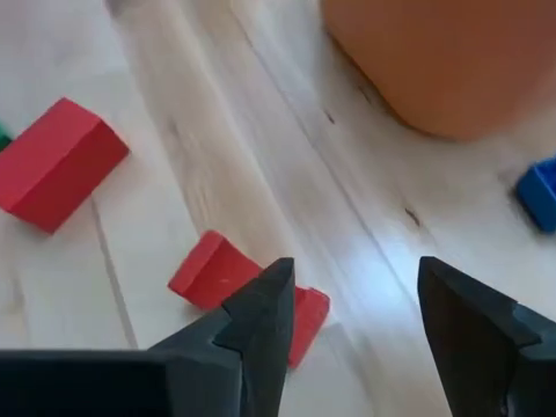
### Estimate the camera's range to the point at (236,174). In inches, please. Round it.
Around 8 inches

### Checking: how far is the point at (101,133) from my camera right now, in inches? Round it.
Around 8 inches

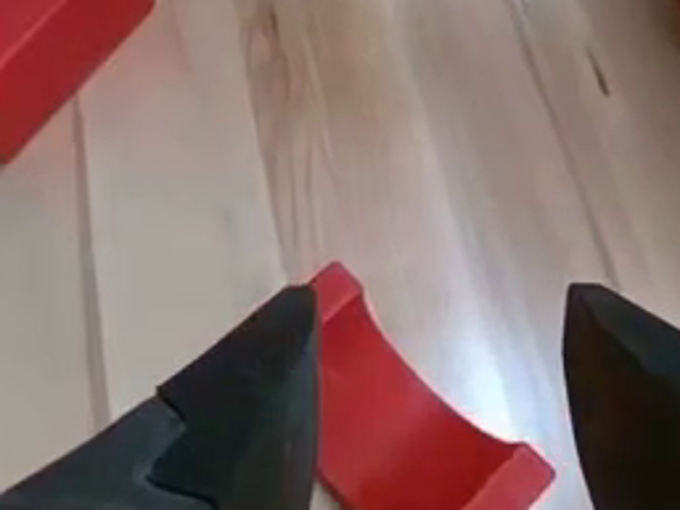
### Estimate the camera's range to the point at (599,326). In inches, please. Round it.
Around 4 inches

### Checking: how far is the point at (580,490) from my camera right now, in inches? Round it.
Around 7 inches

